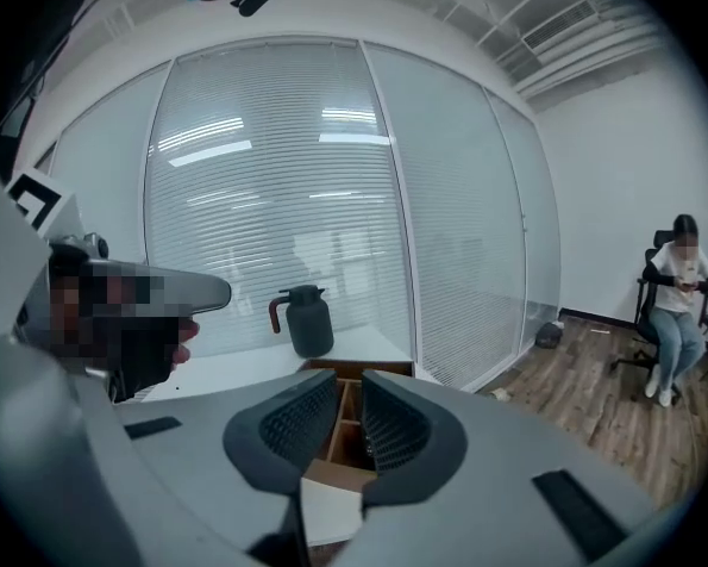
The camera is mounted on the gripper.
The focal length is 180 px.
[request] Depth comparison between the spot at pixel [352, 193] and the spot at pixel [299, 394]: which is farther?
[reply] The spot at pixel [352, 193] is more distant.
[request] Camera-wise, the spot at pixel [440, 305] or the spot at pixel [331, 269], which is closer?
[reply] That would be the spot at pixel [331, 269].
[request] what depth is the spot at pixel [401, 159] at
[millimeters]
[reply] Roughly 682 millimetres.
